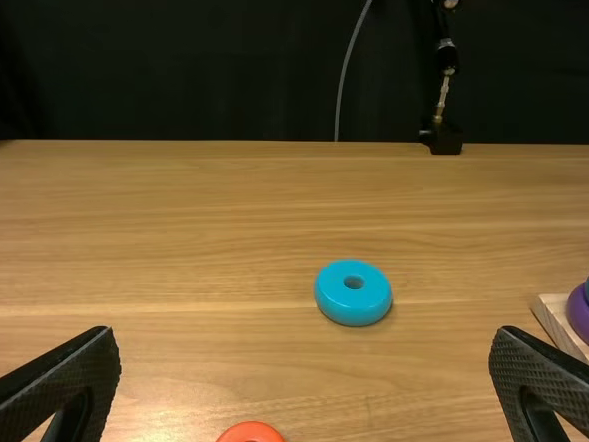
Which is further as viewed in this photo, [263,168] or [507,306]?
[263,168]

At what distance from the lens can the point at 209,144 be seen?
594 mm

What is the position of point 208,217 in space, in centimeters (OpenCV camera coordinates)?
(-9.2, -0.4, 42.1)

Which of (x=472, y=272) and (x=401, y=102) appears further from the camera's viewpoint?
(x=401, y=102)

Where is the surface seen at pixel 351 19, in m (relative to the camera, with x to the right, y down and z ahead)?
(0.086, -0.304, 0.582)

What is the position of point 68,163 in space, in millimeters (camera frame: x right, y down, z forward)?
(-303, -77, 522)

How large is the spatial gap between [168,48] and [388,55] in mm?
341

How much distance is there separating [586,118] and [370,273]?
2.167 feet

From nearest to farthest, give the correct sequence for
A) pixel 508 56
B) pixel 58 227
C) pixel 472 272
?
pixel 472 272 → pixel 58 227 → pixel 508 56

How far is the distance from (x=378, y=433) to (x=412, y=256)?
18.4 centimetres

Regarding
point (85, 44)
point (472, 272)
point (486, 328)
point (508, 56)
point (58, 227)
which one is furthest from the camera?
point (508, 56)

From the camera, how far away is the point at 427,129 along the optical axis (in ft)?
1.987

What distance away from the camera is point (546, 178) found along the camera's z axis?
531 mm

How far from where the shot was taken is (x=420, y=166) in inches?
21.66

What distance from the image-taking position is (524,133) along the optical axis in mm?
725

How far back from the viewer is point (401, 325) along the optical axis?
30.0 centimetres

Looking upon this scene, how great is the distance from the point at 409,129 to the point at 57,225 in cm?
54.5

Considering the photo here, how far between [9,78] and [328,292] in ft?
2.044

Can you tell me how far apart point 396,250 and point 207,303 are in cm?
18.6

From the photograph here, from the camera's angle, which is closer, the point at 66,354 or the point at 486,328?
the point at 66,354

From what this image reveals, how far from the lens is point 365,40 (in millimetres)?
599

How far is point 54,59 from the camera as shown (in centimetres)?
59.4

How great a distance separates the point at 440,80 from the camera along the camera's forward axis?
1.985ft
